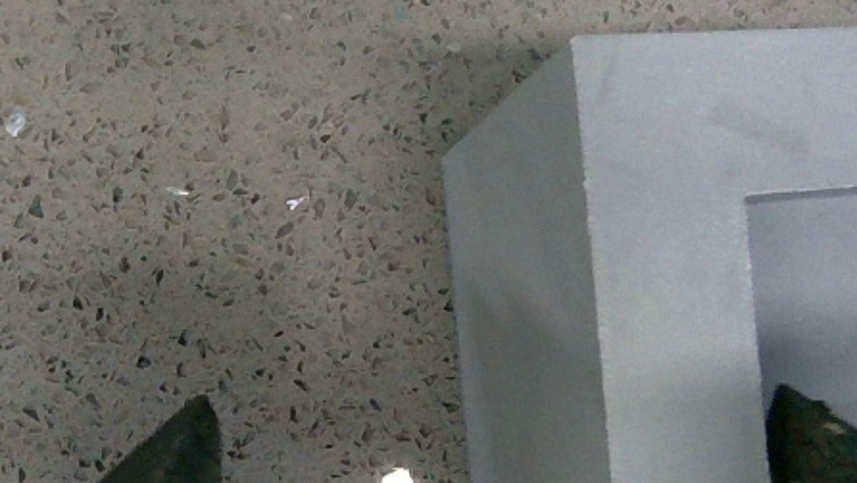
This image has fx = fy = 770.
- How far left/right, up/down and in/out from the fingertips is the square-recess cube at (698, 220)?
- right 1 inch, up 1 inch, forward 0 inches
